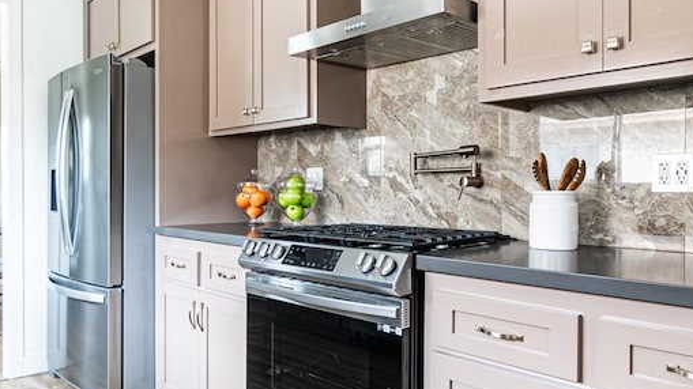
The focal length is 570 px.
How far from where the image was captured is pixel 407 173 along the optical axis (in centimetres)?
242

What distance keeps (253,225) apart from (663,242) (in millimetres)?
1853

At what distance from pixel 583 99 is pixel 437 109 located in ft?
1.98

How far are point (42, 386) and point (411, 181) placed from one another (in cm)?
237

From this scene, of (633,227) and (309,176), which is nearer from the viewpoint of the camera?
(633,227)

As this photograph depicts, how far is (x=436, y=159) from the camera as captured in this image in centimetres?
231

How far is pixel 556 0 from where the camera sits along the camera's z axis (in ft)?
5.28

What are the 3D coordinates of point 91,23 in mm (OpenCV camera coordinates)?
(-1537, -1032, 3535)

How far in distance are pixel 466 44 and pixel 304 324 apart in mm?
1172

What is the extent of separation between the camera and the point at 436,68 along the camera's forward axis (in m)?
2.31

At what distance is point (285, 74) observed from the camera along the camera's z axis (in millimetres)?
2517

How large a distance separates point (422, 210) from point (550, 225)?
0.73m

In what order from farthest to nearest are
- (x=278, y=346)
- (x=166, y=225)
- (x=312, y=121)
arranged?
(x=166, y=225) > (x=312, y=121) > (x=278, y=346)

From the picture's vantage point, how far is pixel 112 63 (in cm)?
276

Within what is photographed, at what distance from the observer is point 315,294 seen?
71.9 inches

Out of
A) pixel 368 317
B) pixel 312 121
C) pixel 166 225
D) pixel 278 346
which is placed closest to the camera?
pixel 368 317

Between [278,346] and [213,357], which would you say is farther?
[213,357]

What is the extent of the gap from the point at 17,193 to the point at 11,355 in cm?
93

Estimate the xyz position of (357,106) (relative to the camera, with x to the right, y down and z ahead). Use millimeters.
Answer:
(50, -392, 2568)

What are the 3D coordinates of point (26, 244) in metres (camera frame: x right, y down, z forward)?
(-1.87, 0.29, 3.40)

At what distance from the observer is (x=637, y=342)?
3.85ft

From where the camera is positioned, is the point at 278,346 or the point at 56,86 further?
the point at 56,86

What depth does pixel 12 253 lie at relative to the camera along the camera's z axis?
336 cm
